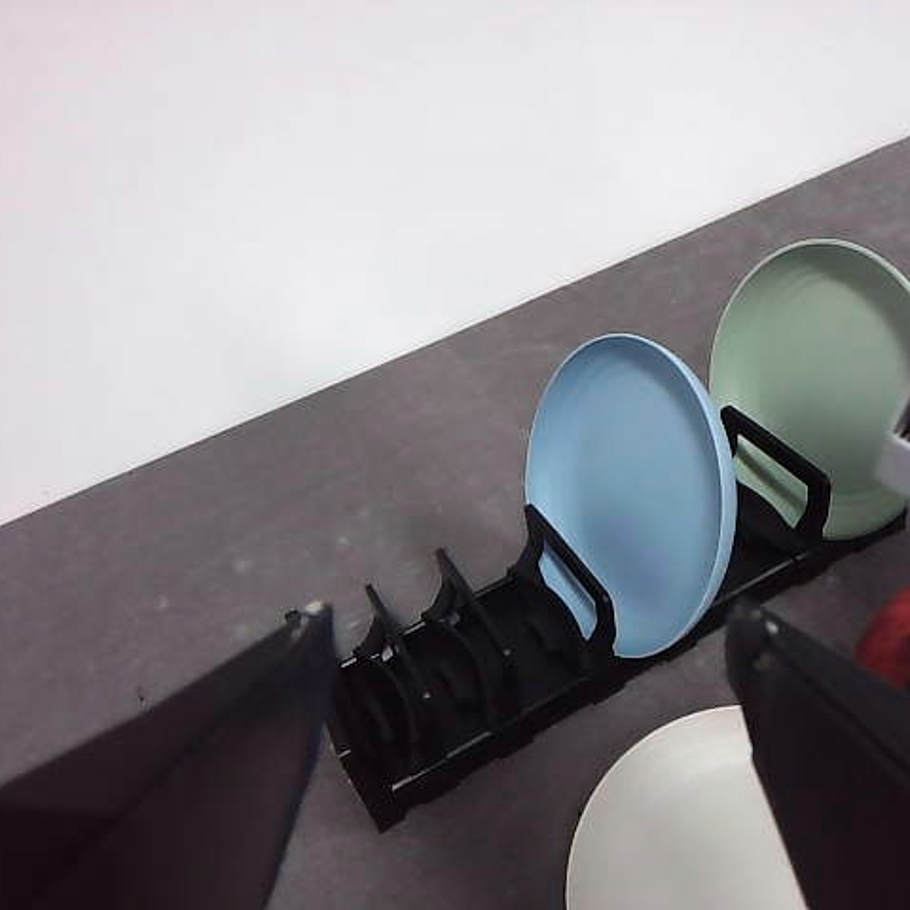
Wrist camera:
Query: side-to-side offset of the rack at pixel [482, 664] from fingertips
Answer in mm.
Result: About 32 mm left.
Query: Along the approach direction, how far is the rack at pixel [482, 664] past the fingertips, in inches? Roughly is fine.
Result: Estimated 14 in.
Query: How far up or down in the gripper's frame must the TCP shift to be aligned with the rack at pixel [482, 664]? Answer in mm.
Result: The gripper should go 249 mm down.
